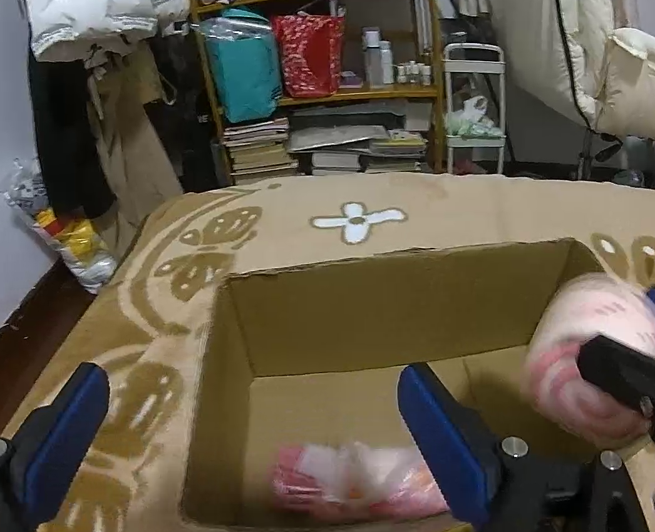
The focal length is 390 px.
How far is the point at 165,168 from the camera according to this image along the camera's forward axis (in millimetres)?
1021

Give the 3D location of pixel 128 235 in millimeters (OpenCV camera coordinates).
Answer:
(-597, -95, 1056)

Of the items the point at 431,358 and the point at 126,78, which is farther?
the point at 126,78

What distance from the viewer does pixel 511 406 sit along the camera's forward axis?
250mm

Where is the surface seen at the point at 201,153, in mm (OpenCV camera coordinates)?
(-385, -357, 1128)

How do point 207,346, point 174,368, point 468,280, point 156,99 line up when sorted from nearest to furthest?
point 207,346 < point 468,280 < point 174,368 < point 156,99

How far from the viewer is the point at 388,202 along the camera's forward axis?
1.626 feet

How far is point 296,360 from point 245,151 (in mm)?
946

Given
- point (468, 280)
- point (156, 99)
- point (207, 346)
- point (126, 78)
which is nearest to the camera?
point (207, 346)

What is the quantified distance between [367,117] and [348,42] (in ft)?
0.839

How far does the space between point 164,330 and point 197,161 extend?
0.925m

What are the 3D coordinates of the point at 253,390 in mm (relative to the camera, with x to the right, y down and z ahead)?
(-52, 93, 274)

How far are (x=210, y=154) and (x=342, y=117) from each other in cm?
42.6

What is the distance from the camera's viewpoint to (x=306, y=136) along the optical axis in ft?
3.717

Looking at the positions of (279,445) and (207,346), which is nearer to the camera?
(207,346)

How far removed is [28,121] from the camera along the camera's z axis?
0.844 metres

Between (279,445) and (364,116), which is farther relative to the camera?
(364,116)

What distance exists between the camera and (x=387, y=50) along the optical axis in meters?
1.051

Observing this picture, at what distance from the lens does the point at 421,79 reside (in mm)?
1072

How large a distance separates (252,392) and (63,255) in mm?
1011

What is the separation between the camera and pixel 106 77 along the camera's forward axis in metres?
0.800

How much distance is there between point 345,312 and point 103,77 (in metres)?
0.952

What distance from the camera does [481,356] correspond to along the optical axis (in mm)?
291
